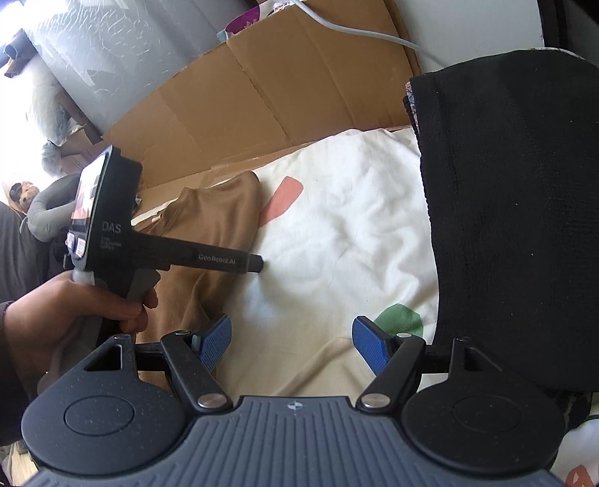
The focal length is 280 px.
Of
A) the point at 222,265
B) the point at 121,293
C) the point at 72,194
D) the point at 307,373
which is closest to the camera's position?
the point at 121,293

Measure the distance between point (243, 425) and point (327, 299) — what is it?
0.626 ft

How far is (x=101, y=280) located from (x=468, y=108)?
0.935ft

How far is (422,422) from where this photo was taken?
46 mm

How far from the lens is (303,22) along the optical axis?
258mm

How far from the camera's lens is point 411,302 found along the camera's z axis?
193mm

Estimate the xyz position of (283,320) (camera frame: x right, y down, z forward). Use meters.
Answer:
(-0.011, 0.063, 0.244)

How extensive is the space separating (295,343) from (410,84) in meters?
0.244

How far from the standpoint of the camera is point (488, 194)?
0.134 metres

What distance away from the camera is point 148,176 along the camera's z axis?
0.676 metres

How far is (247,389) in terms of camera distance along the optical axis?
21.8 centimetres

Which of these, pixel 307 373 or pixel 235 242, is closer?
pixel 307 373

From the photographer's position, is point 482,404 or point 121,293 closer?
point 482,404

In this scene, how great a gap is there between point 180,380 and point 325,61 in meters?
0.375

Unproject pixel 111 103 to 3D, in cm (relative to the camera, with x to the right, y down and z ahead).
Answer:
(-45.7, -36.5, 50.4)

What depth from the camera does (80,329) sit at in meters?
0.145

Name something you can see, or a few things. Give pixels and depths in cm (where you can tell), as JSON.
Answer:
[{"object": "brown garment", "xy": [221, 213], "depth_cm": 36.6}, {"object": "grey cable", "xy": [356, 30]}, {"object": "black garment", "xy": [516, 224], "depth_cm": 12.0}, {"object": "white sheet", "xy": [337, 232], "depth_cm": 27.1}]

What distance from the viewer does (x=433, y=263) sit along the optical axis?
7.92 inches
